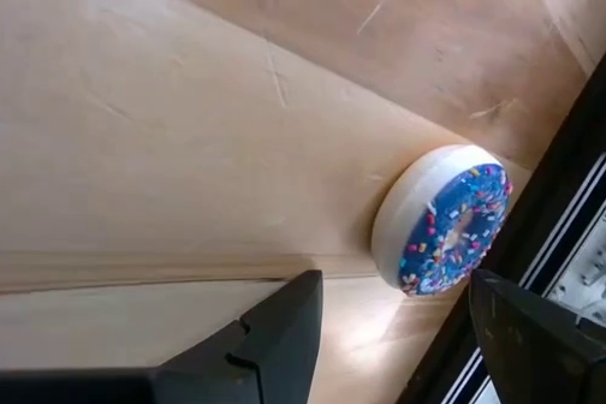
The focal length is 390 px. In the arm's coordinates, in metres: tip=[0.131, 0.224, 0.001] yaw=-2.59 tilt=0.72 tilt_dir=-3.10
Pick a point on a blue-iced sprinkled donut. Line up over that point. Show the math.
Blue-iced sprinkled donut: pixel (446, 223)
Where the gripper would land: (351, 239)
Error right in the picture ≈ 0.021 m
Error up in the picture ≈ 0.008 m
Picture right, in the arm's axes = (cos(yaw), sin(yaw)) = (cos(-2.59), sin(-2.59)) = (-0.852, -0.524)
Picture up, in the arm's axes = (-sin(yaw), cos(yaw)) = (0.524, -0.852)
Move = error right × picture right + error up × picture up = 0.021 × (-0.852, -0.524) + 0.008 × (0.524, -0.852) = (-0.014, -0.018) m
Goal = tip + move = (0.131, 0.224) + (-0.014, -0.018) = (0.117, 0.206) m
Length of the move = √((-0.014)² + (-0.018)²) = 0.023 m
Lined up before the move (within 0.02 m)? 0.023 ≥ 0.02, so no
